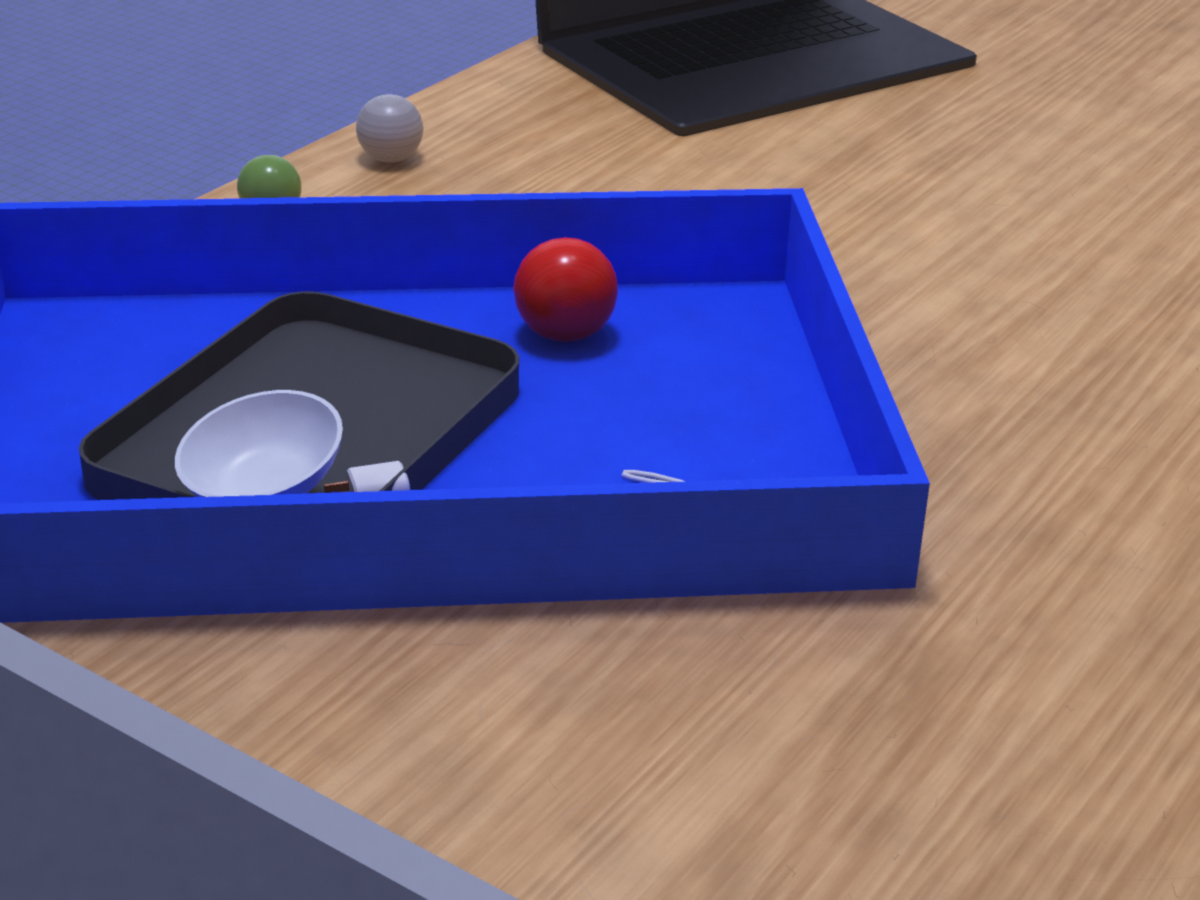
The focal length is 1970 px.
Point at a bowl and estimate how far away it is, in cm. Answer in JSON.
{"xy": [260, 446], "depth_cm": 122.3}
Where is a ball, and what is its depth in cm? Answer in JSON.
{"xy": [389, 128], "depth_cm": 163.3}
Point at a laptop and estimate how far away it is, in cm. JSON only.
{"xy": [738, 54], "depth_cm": 186.7}
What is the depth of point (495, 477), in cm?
126.0
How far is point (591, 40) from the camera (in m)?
1.891
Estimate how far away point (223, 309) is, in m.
1.439
